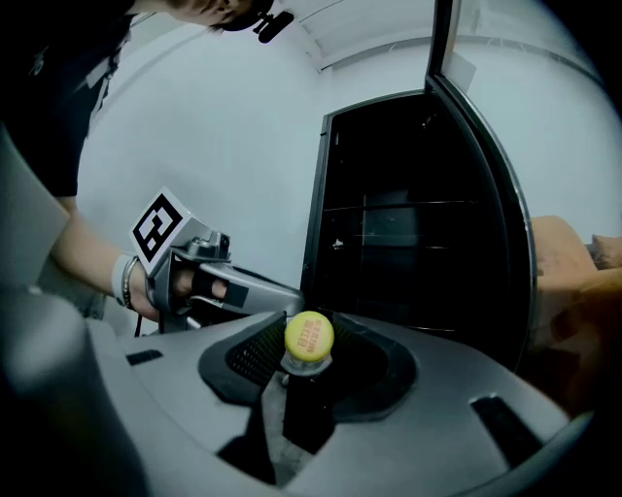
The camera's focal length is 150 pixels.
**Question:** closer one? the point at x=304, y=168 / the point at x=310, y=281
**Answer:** The point at x=310, y=281.

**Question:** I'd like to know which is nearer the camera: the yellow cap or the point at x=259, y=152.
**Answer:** The yellow cap.

